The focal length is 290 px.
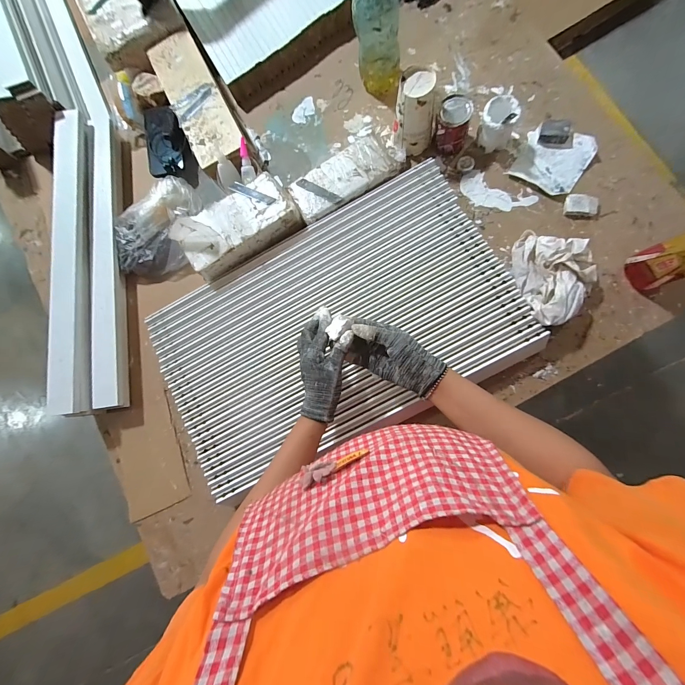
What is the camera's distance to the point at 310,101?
2.247ft

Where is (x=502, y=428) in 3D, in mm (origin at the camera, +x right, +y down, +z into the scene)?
(206, 111, 376)

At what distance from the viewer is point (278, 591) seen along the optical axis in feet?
0.614

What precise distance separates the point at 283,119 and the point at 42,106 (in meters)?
0.531

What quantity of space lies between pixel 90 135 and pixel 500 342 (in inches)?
39.70

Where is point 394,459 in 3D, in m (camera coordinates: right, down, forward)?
(0.045, 0.100, 0.250)

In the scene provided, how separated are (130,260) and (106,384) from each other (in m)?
0.269

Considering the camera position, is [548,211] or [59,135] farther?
[59,135]

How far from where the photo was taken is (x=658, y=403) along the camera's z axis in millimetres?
1381

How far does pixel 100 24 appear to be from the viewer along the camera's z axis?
2.193 feet

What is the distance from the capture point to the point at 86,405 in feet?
1.907

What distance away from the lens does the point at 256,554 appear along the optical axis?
0.221m

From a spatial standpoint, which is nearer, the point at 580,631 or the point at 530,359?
the point at 580,631

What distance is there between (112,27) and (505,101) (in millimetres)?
882

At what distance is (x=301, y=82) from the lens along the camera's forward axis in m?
0.698

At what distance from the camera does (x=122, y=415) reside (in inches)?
24.97

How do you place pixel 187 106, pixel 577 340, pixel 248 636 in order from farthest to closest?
pixel 187 106 > pixel 577 340 > pixel 248 636

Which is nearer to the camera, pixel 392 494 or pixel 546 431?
pixel 392 494

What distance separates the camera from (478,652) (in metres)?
0.142

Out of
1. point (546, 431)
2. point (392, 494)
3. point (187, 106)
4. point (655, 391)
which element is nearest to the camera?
point (392, 494)

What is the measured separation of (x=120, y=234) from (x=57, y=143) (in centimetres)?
26.2

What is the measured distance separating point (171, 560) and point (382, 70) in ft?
3.553

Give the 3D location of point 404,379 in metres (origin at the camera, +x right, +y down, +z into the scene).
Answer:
(0.089, 0.053, 0.421)
